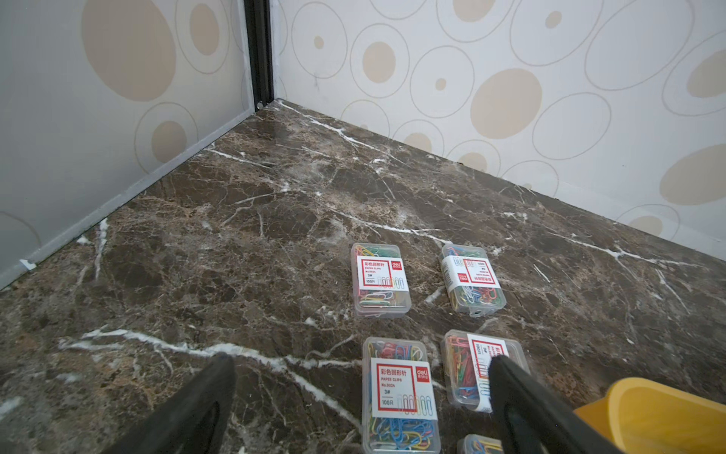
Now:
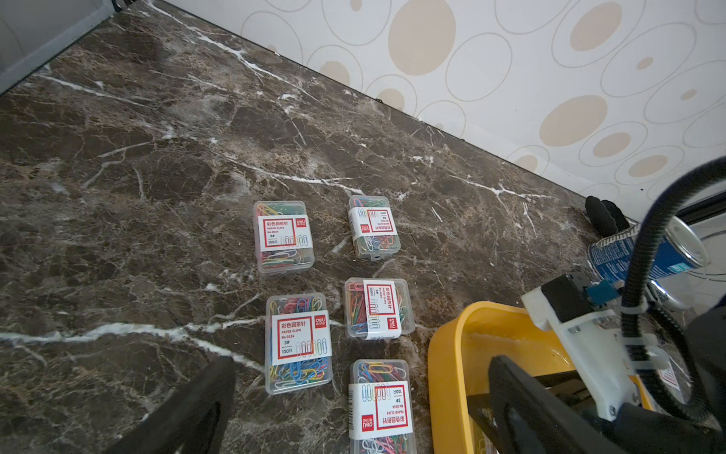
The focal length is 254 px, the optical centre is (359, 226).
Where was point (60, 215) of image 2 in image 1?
[203, 245]
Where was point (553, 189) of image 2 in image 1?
[696, 257]
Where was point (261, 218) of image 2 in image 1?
[359, 258]
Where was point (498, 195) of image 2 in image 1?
[617, 258]
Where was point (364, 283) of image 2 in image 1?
[469, 338]
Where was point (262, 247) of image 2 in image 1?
[360, 286]
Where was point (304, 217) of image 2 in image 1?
[399, 260]
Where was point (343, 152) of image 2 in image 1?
[430, 206]
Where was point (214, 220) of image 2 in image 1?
[316, 258]
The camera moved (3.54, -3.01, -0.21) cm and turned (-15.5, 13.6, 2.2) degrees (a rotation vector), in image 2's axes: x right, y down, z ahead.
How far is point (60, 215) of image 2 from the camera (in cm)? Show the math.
Match in image 1: (203, 245)
Lens distortion: small
Without the rotation = (203, 245) rotated by (15.5, -13.6, -2.2) degrees = (100, 181)
Disparity in x = 100 - 60 = 40 px
Pixels from centre = 100 - 359 = -259 px
Depth = (focal length * move right - pixels from centre * move ahead) / disparity = (254 * 3.54 - (-259) * (-0.21)) / 40 = (899.16 - 54.39) / 40 = 844.77 / 40 = 21.1 cm
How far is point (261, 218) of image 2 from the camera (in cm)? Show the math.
Match in image 1: (359, 258)
Lens distortion: small
Without the rotation = (359, 258) rotated by (15.5, -13.6, -2.2) degrees = (297, 190)
Disparity in x = 297 - 261 = 36 px
Pixels from centre = 297 - 359 = -62 px
Depth = (focal length * move right - pixels from centre * move ahead) / disparity = (254 * 3.54 - (-62) * (-0.21)) / 36 = (899.16 - 13.02) / 36 = 886.14 / 36 = 24.6 cm
